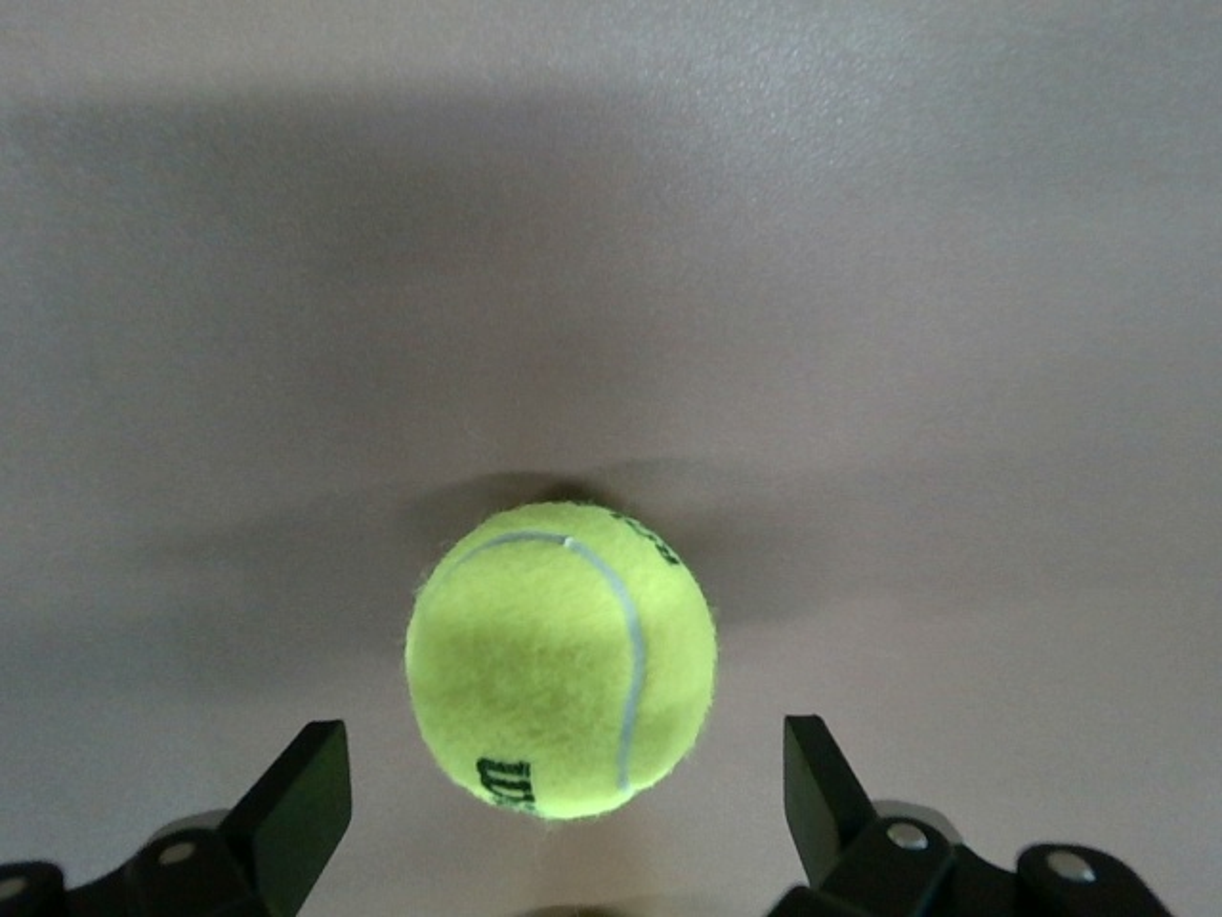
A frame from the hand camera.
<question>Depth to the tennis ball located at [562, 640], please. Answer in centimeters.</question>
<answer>13.9cm.</answer>
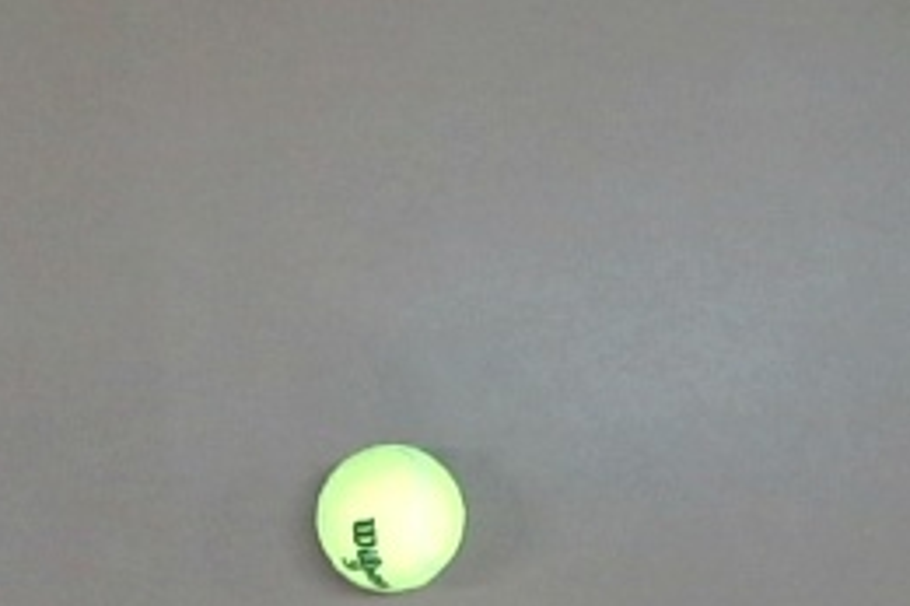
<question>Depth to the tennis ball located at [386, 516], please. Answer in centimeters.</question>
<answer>59.8cm.</answer>
